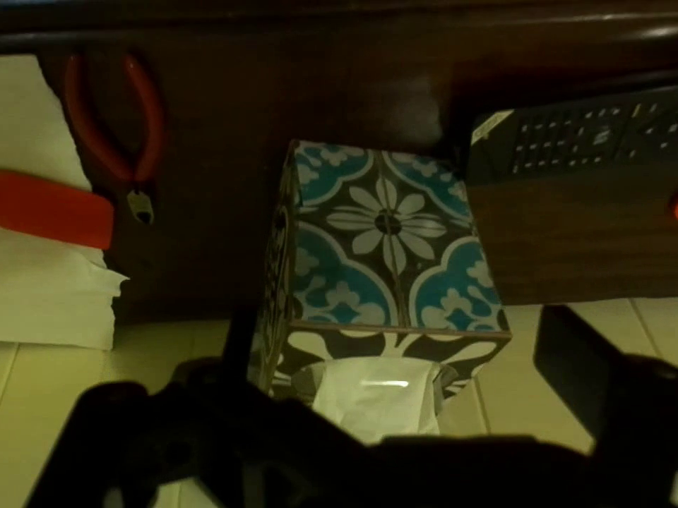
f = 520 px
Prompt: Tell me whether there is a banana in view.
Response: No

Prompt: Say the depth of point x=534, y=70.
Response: 28.6 centimetres

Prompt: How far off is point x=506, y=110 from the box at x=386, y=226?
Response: 8.7 centimetres

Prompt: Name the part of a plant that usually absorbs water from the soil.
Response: The roots

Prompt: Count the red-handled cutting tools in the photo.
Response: One

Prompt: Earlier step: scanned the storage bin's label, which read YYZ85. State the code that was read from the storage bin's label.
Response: The storage bin's label read YYZ85.

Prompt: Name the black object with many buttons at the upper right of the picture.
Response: A remote control

